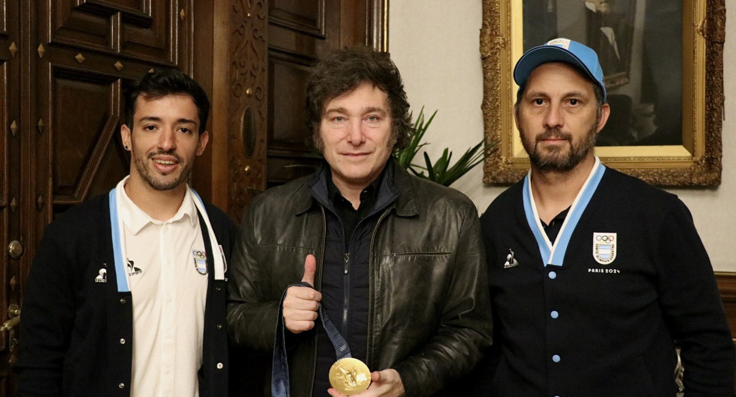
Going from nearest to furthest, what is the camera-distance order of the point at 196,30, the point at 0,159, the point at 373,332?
the point at 373,332 < the point at 0,159 < the point at 196,30

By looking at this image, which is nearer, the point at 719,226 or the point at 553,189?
the point at 553,189

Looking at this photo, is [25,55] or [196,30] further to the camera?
[196,30]

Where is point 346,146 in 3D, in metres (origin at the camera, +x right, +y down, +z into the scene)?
(-0.06, -0.15, 1.85)

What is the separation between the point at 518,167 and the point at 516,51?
64cm

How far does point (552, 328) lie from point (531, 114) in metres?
0.63

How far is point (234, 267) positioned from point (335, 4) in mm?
2278

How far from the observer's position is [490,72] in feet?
12.0

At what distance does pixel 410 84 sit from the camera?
12.9ft

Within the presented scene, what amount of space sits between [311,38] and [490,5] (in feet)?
3.30

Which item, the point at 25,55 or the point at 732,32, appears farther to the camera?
the point at 732,32

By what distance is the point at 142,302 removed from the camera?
1.90m

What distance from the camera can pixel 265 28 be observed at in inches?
126

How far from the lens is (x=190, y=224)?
6.77ft

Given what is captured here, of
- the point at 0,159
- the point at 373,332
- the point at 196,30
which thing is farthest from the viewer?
the point at 196,30

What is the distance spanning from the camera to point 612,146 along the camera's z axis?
3.42 meters

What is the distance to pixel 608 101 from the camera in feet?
11.3

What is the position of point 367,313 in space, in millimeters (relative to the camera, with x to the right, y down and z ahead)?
(-1, 317, 1796)

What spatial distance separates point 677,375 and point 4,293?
7.14ft

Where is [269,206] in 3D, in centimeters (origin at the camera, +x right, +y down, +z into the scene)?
(-30, 2, 197)

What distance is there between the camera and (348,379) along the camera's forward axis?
1646 millimetres

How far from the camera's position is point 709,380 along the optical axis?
5.94 ft

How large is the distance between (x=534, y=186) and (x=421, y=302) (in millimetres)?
533
